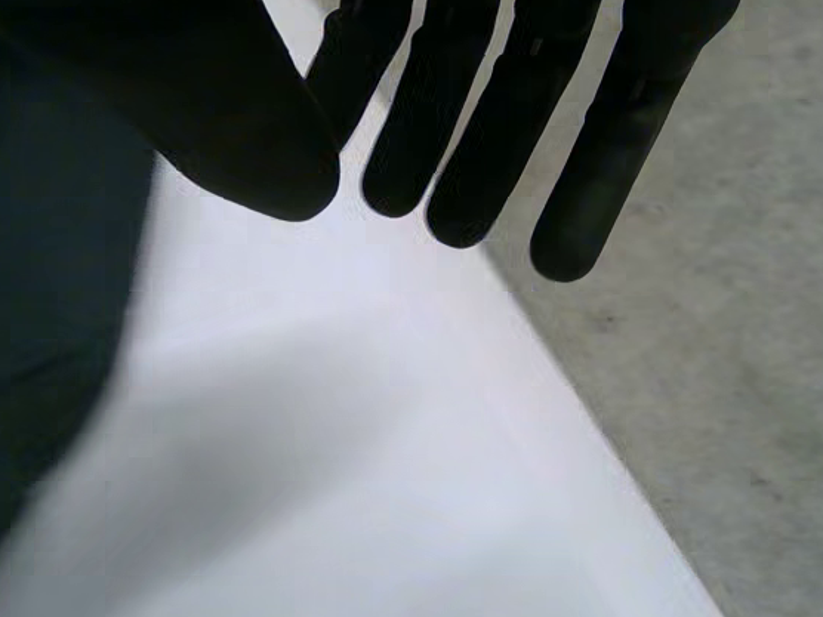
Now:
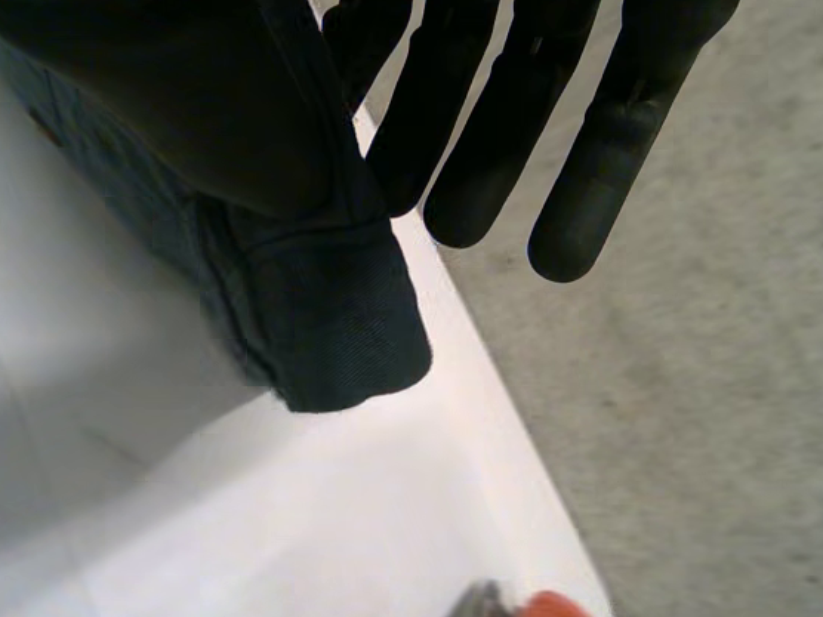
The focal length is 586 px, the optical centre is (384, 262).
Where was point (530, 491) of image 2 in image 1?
[675, 599]
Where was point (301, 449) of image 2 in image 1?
[385, 602]
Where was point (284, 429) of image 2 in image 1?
[363, 580]
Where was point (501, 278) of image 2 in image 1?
[601, 339]
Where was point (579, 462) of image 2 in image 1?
[731, 555]
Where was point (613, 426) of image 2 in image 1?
[770, 510]
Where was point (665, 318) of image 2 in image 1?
[818, 372]
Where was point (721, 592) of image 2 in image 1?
out of view
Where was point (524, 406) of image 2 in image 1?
[651, 487]
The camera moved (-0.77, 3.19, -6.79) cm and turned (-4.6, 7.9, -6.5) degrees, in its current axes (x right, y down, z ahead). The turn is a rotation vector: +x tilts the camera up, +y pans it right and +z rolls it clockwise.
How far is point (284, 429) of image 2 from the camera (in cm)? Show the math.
Same point in image 1: (363, 580)
Lens distortion: small
With the camera's turn undone = (363, 580) rotated by (4.6, -7.9, 6.5) degrees = (251, 518)
Disparity in y = 518 - 429 = 89 px
Pixels from centre = 518 - 262 = 256 px
Depth = (focal length * move down - pixels from centre * move ahead) / disparity = (586 * 3.19 - 256 * (-6.79)) / 89 = (1869.34 - (-1738.24)) / 89 = 3607.58 / 89 = 40.5 cm
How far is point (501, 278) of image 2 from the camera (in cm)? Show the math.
Same point in image 1: (601, 339)
Lens distortion: small
With the camera's turn undone = (601, 339) rotated by (4.6, -7.9, 6.5) degrees = (505, 308)
Disparity in y = 308 - 278 = 30 px
Pixels from centre = 308 - 262 = 46 px
Depth = (focal length * move down - pixels from centre * move ahead) / disparity = (586 * 3.19 - 46 * (-6.79)) / 30 = (1869.34 - (-312.34)) / 30 = 2181.68 / 30 = 72.7 cm
